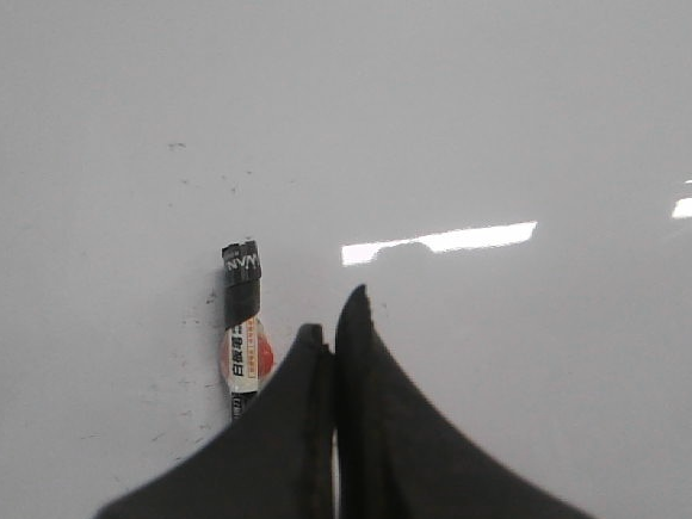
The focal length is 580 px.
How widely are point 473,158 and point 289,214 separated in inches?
4.66

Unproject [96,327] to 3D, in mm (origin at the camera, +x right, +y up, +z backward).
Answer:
(-144, -39, -340)

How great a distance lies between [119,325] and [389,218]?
0.557ft

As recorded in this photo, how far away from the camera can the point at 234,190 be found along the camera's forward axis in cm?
35.1

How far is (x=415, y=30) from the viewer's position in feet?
1.198

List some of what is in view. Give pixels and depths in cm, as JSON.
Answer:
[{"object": "black marker", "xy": [245, 331], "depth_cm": 31.9}, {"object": "whiteboard", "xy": [494, 115], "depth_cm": 36.3}]

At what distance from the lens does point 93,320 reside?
34.1 centimetres

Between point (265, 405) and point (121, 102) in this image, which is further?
point (121, 102)

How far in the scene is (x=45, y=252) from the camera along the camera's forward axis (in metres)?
0.343

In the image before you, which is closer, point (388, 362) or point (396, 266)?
point (388, 362)

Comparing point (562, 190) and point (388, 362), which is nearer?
point (388, 362)

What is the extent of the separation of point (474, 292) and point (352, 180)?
9.9 centimetres

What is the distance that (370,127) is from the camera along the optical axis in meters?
0.359

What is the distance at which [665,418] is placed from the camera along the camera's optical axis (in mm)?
349

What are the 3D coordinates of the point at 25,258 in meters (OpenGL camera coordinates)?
(-0.187, 0.001, -0.342)

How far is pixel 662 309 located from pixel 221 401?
26.6 centimetres

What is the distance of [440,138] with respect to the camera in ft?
1.181

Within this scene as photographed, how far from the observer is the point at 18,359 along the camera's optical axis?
0.336m
